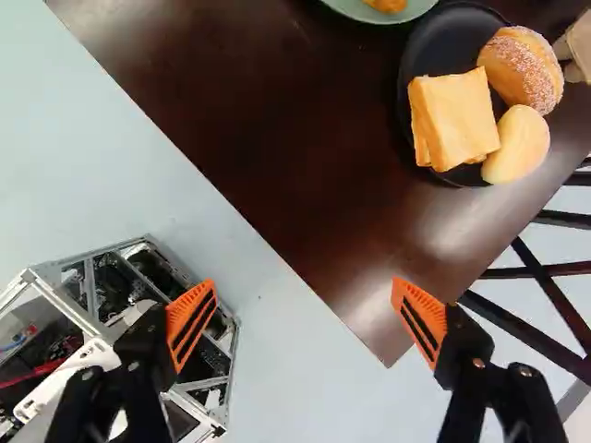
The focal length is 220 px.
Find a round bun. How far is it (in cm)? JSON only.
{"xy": [524, 133], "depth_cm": 28.5}
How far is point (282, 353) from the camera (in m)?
1.099
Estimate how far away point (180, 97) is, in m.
0.247
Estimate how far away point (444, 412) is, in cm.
138.0
